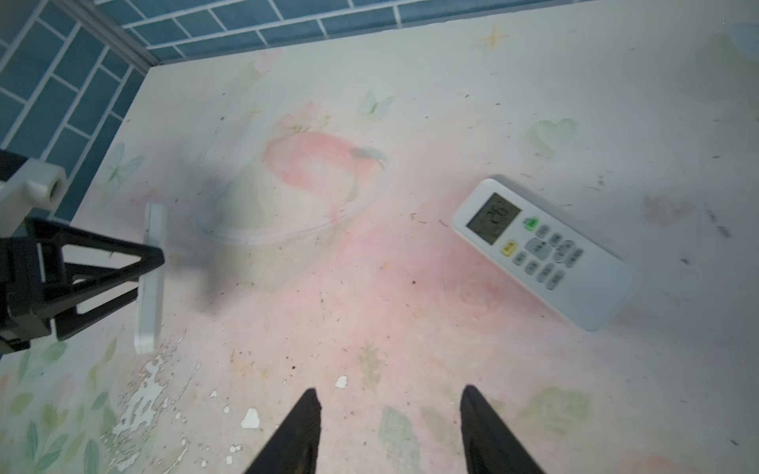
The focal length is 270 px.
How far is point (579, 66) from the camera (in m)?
0.261
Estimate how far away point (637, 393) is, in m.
0.180
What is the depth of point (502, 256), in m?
0.217
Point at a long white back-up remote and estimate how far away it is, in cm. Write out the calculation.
Location: (570, 272)
Opposite edges: (520, 282), (566, 223)
Apparent size = √((566 - 520)² + (282 - 223)²) = 75 px
Actual size ≈ 5.6 cm
Depth = focal length × actual size / apparent size = 270 × 5.6 / 75 = 20.2 cm
